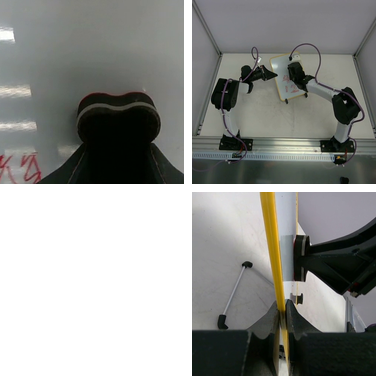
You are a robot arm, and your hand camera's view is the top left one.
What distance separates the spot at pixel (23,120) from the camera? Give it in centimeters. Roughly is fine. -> The depth is 15 centimeters.
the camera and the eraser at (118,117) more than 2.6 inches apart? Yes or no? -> yes
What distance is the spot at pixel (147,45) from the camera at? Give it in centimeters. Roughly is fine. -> Roughly 15 centimeters.
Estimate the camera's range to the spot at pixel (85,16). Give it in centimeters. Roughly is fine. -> Depth: 14 centimeters.
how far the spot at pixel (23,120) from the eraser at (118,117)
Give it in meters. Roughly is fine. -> Straight line: 0.05 meters.
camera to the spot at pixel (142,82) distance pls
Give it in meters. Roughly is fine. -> 0.15 meters or so.
